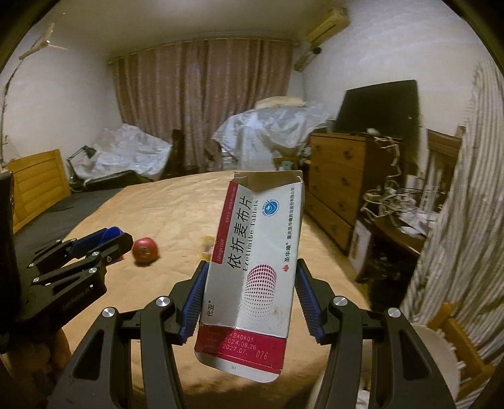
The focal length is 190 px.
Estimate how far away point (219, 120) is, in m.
2.384
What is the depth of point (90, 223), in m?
0.743
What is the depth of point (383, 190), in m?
0.951
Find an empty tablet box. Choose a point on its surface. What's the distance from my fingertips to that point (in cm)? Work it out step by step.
Where the fingertips would meet: pixel (253, 266), depth ≈ 12.9 cm
Empty tablet box: pixel (255, 264), depth ≈ 11.7 cm
Forward = object depth − fingertip depth = 11.7 − 12.9 = -1.2 cm
Right of the fingertips ≈ 0.1 cm
Down from the fingertips ≈ -0.5 cm
Straight-line distance = √(forward² + right² + down²) = √((-1.2)² + 0.1² + (-0.5)²) = 1.3 cm
